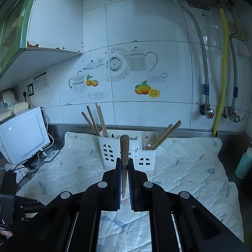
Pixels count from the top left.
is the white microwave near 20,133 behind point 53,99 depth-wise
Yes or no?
No.
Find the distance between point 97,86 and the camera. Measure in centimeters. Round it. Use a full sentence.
In this image, the depth of point 97,86 is roughly 50 centimeters.
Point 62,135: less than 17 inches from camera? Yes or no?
No.
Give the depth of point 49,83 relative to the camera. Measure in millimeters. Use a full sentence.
Measured from the camera, point 49,83 is 564 millimeters away.
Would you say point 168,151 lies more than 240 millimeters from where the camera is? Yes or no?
Yes.
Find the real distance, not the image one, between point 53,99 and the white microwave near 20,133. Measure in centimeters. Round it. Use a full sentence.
Measured in 3D, the distance from point 53,99 to the white microwave near 20,133 is 28 centimeters.
